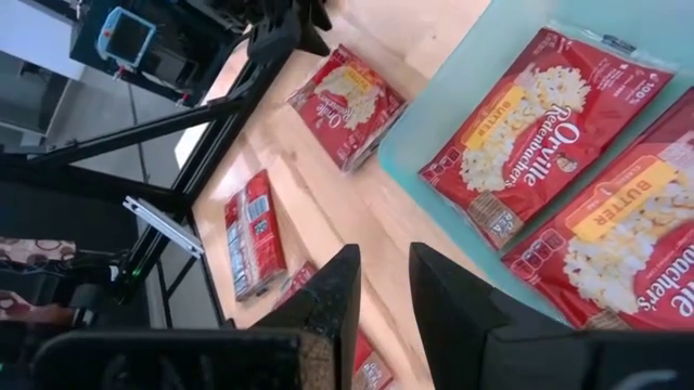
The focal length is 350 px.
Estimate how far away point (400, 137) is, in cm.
30.0
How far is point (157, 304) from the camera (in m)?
2.31
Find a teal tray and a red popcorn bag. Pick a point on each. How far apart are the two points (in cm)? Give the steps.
Teal tray: at (652, 23), depth ≈ 23.6 cm
Red popcorn bag: at (348, 104), depth ≈ 40.9 cm
Difference across the image ≈ 20.6 cm
Depth difference = 40.9 − 23.6 = 17.3 cm
Total distance = √(difference across the image² + depth difference²) = √(20.6² + 17.3²) = 26.9 cm
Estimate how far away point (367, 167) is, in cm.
39.1
